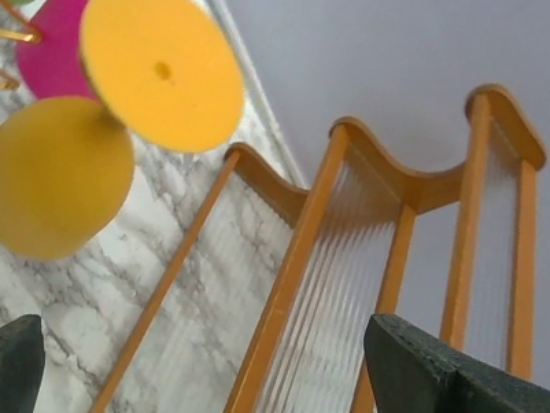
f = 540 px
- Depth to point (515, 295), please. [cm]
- 44.0 cm
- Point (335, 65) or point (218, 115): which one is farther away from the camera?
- point (335, 65)
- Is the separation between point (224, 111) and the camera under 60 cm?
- yes
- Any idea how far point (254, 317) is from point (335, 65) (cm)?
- 34.0 cm
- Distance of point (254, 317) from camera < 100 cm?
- yes
